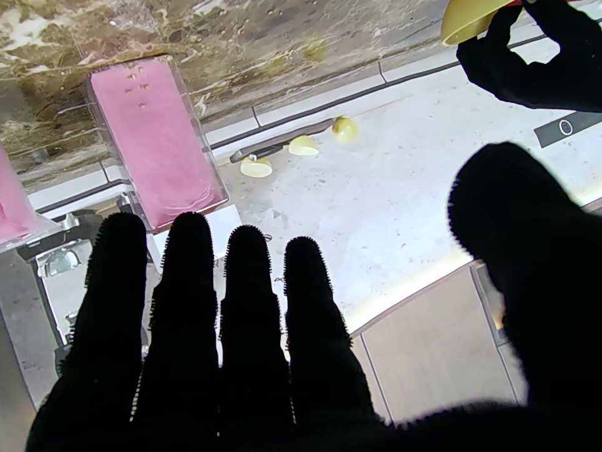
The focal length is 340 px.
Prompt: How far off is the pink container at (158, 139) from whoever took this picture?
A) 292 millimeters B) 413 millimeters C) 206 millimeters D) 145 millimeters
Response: C

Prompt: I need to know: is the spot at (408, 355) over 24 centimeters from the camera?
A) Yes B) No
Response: A

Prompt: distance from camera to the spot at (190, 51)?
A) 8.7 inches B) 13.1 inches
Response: A

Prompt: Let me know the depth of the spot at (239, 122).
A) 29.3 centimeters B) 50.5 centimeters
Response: B

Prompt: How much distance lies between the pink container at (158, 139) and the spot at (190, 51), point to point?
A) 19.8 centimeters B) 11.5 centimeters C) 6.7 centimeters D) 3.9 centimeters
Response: C

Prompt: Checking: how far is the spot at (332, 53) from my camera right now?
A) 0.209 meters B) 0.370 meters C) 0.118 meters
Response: B

